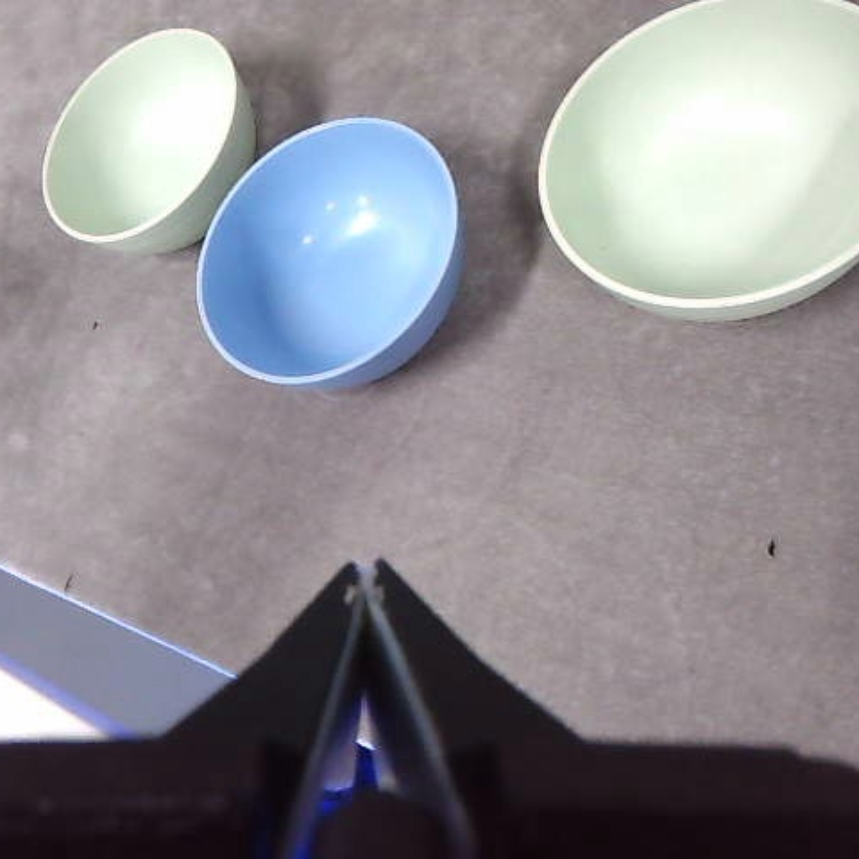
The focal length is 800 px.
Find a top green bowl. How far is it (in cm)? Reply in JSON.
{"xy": [151, 142], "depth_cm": 51.1}
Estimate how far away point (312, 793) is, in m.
0.081
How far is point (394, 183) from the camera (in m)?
0.408
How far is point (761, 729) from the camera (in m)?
0.291
